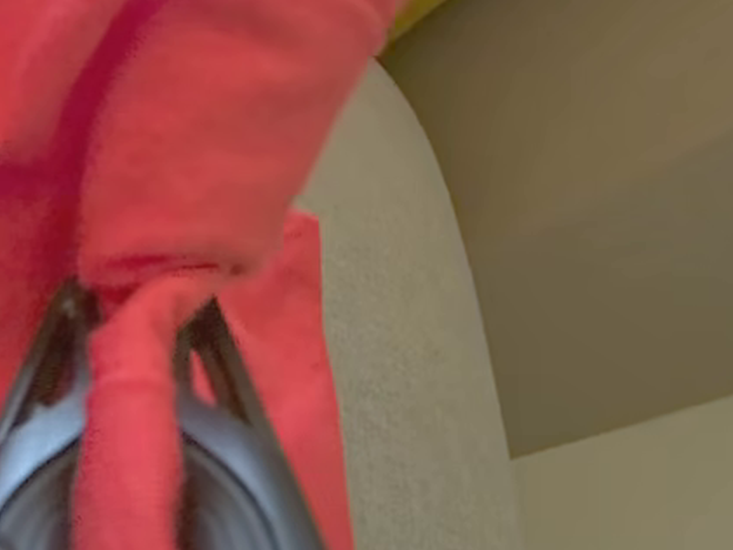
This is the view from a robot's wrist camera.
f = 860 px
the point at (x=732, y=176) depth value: 17 in.
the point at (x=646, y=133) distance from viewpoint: 18 in.
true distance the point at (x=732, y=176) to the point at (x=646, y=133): 2 in.
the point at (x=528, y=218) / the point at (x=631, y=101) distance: 3 in.
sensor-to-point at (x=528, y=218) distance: 20 in.
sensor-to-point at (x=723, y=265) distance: 18 in.
